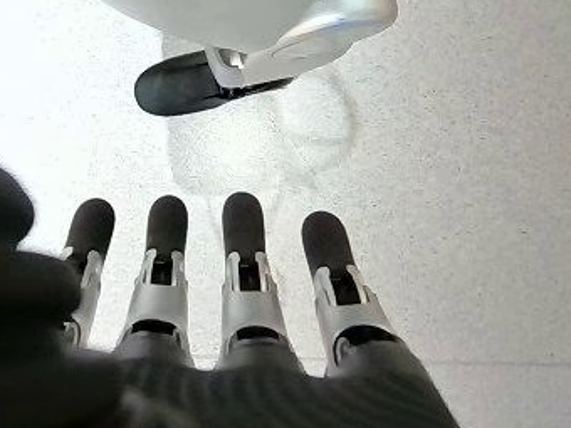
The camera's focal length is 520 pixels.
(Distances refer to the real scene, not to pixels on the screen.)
point (568,373)–point (210,219) distance: 448 mm.
more distant: point (568,373) or point (111,126): Point (568,373).
point (402,101) camera distance: 632 mm.
Distance (point (477,351), point (506,333)): 40 mm.
